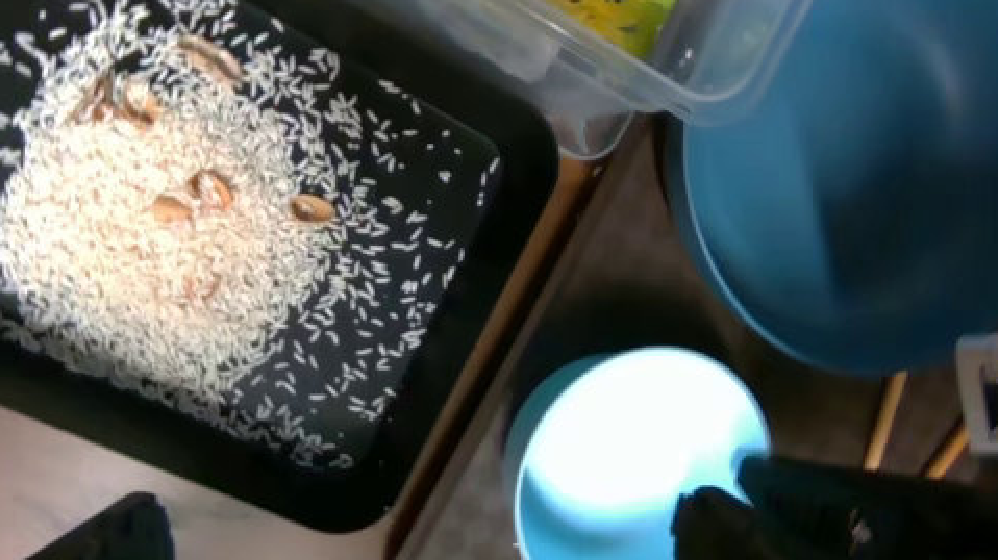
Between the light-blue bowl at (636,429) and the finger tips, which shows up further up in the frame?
In the frame, the light-blue bowl at (636,429) appears further up.

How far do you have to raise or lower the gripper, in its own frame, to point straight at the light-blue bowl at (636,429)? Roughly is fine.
Move the gripper 13 centimetres down.

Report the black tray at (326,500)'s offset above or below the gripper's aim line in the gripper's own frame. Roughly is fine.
It's 14 centimetres down in the gripper's frame.

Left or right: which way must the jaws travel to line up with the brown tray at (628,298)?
Right for the brown tray at (628,298).

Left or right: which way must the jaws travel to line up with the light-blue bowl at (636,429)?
Right for the light-blue bowl at (636,429).

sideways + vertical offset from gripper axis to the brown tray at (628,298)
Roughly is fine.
It's 10 centimetres right and 8 centimetres down.

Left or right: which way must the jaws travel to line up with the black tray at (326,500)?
Left for the black tray at (326,500).

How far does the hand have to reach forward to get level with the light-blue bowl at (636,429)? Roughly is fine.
The light-blue bowl at (636,429): 19 centimetres.

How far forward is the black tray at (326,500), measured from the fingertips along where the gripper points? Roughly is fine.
15 centimetres from the fingertips.

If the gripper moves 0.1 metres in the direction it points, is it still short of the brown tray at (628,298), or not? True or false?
true

